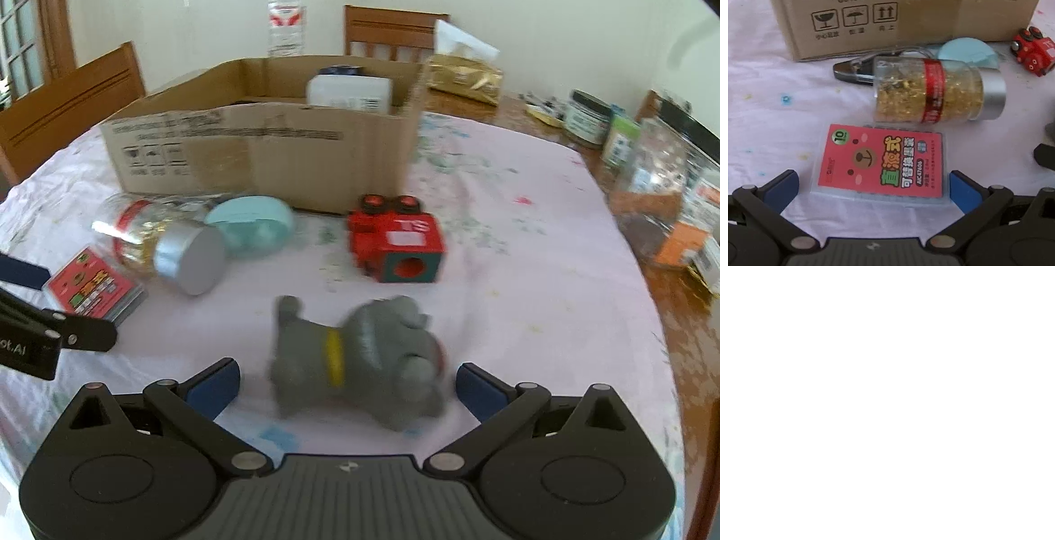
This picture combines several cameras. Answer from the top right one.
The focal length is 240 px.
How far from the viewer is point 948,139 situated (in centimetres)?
16.9

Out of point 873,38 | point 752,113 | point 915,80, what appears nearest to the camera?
point 915,80

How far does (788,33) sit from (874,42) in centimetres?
7.3

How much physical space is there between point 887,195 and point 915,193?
19 mm

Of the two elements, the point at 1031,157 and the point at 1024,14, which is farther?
the point at 1024,14

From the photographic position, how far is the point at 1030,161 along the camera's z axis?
6.47 inches

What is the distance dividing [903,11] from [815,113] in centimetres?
10.6

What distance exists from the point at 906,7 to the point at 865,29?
38 millimetres

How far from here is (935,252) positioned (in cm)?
5.9

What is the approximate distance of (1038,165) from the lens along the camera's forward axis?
16.3cm

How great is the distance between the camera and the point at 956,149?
0.165 metres

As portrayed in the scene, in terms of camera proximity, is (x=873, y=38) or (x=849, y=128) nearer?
(x=849, y=128)

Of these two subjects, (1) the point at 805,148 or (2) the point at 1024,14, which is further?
(2) the point at 1024,14

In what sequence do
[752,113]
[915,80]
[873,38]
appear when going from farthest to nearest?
[873,38] → [752,113] → [915,80]

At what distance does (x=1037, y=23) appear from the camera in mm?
264

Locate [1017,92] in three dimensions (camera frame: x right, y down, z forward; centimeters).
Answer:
(11.8, -3.5, 19.6)

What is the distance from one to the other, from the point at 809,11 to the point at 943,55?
0.113m

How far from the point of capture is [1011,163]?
0.532ft

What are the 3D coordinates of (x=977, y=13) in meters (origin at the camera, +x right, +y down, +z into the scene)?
(0.079, -0.105, 0.182)

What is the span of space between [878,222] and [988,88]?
0.110 metres

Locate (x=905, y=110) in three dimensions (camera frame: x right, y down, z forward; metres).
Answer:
(0.009, -0.014, 0.145)

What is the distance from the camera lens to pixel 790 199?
12.3 cm

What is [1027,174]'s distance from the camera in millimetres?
159
